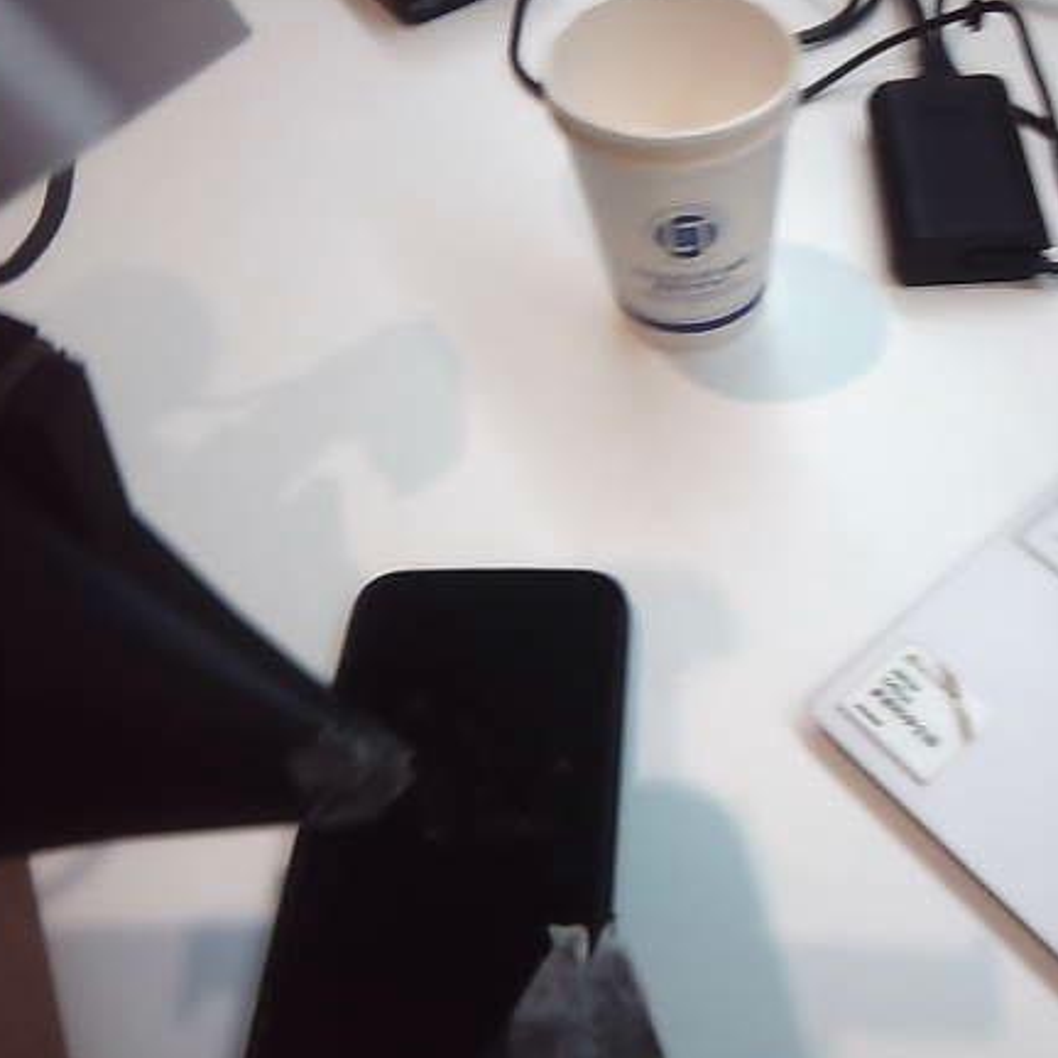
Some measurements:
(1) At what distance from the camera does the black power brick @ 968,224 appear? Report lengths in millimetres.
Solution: About 376 mm
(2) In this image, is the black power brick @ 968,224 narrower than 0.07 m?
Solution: Yes
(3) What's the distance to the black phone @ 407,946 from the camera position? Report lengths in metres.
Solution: About 0.264 m
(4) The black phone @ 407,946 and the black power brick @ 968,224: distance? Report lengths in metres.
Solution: About 0.281 m
